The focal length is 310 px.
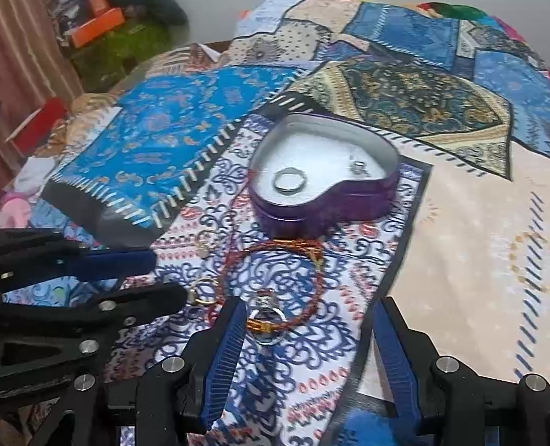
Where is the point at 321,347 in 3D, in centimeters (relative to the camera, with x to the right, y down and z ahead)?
(2.2, 6.0, 14.0)

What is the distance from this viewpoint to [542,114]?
39.9 cm

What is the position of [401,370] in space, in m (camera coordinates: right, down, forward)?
(0.036, 0.043, 0.077)

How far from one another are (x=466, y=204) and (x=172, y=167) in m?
0.240

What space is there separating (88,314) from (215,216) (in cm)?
13.5

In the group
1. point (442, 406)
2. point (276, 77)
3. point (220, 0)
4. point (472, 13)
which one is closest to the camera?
point (442, 406)

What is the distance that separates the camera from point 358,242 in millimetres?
183

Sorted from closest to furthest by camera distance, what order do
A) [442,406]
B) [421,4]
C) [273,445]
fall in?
[442,406]
[273,445]
[421,4]

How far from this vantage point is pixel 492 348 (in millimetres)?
133

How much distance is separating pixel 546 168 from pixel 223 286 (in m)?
0.314

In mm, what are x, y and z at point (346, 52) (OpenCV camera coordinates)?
(129, -329, 520)

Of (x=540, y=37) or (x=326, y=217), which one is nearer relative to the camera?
(x=326, y=217)

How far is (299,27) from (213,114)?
0.409 meters

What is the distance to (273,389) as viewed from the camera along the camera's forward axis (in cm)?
13.0

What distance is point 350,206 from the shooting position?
18.5 cm

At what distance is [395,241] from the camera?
177 millimetres

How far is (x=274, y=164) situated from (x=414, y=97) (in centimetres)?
17.5

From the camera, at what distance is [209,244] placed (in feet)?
0.724

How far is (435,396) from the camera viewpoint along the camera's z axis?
0.195 ft

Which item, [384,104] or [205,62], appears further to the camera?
[205,62]

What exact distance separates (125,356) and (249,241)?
105 millimetres

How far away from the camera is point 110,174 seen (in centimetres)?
24.7
